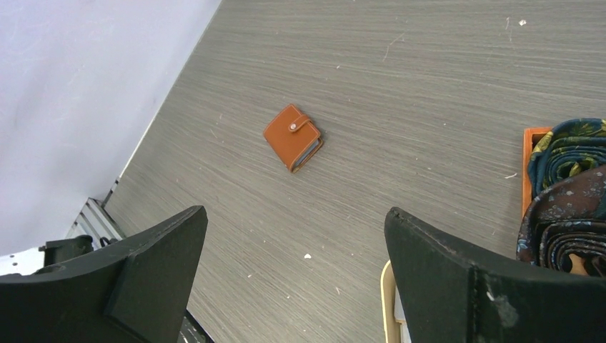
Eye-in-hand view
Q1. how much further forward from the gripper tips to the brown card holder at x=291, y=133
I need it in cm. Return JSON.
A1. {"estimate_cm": 29.7}

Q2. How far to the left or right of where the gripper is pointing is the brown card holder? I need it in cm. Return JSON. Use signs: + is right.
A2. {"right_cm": -0.9}

